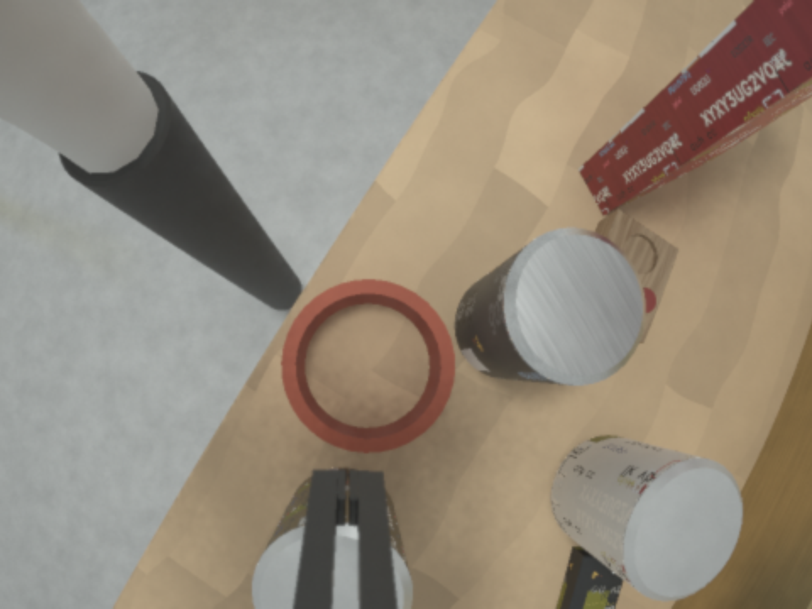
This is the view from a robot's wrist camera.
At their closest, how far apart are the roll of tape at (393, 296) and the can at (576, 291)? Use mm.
approx. 11 millimeters
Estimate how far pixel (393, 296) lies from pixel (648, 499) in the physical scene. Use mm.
approx. 164 millimeters
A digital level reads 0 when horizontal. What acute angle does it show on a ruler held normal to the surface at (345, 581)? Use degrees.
approx. 90°
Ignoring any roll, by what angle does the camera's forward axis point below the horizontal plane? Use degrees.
approx. 82°
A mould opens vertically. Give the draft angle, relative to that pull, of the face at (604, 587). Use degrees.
approx. 90°
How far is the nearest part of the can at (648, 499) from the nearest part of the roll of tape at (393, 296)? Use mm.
approx. 93 millimeters
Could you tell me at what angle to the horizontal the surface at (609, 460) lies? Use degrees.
approx. 90°
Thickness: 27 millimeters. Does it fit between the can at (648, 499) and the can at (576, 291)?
yes
